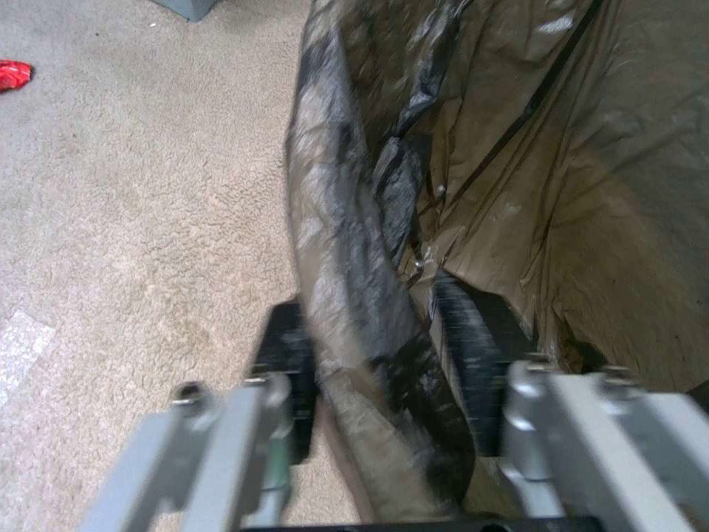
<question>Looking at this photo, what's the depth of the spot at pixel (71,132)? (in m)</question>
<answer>0.388 metres</answer>
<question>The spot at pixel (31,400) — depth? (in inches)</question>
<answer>11.7 inches</answer>
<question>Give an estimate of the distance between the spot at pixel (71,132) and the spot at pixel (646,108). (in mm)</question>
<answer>510 millimetres</answer>
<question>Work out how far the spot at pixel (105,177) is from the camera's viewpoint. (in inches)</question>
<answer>14.6 inches</answer>
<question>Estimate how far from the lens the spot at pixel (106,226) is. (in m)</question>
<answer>0.352 metres</answer>
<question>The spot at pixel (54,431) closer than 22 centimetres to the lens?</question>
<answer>no</answer>
